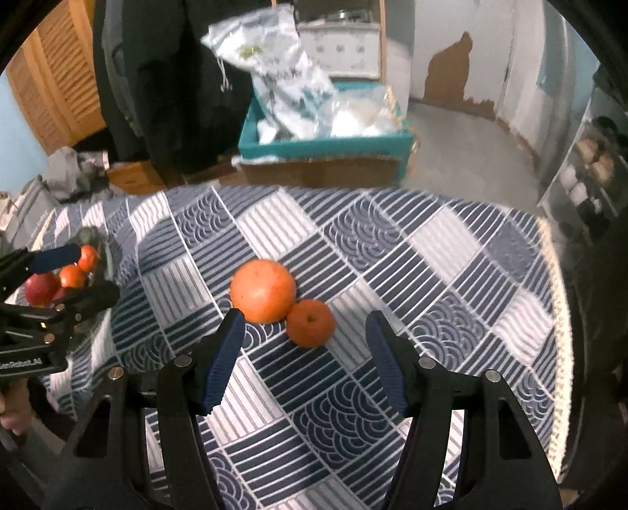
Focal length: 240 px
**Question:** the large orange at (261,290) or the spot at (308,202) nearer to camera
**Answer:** The large orange at (261,290).

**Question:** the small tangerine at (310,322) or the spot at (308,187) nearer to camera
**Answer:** The small tangerine at (310,322).

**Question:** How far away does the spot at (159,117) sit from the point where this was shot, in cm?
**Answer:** 44.8 cm.

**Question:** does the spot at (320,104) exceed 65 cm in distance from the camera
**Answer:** Nope.

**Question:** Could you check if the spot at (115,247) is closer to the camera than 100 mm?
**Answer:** Nope.

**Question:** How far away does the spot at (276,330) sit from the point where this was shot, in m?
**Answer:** 0.238 m.

